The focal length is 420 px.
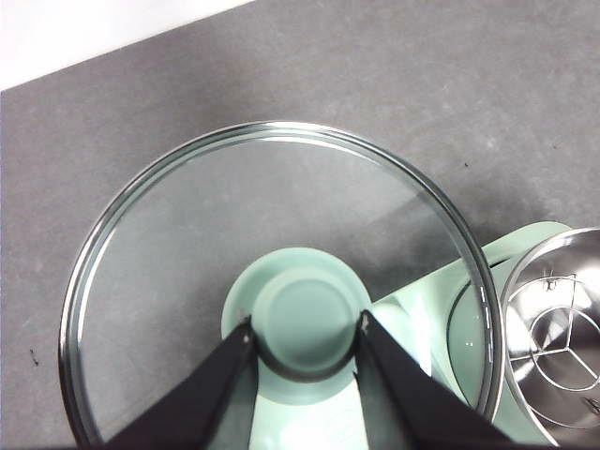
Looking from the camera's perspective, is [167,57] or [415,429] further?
[167,57]

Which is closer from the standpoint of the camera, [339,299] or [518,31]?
[339,299]

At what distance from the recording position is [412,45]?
502 millimetres

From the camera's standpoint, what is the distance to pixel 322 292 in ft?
0.38

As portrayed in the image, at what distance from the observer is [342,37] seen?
1.642 feet

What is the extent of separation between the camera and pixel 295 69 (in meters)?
0.48

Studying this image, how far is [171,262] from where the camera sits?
1.354 ft

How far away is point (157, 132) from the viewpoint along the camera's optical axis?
17.75 inches

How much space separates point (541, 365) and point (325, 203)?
0.23 m

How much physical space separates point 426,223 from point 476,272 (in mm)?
279

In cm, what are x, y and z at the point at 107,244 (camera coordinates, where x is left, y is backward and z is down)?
(7.3, -15.7, 0.7)

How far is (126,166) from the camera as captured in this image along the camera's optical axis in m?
0.44

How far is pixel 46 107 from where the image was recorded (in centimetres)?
45.3

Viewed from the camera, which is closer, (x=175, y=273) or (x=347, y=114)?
(x=175, y=273)

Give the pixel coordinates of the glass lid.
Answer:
(188, 244)

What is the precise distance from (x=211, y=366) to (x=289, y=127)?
0.11m

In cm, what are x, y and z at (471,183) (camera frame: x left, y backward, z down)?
(-17.3, -45.1, -4.5)

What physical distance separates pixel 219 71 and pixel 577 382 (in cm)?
45.4
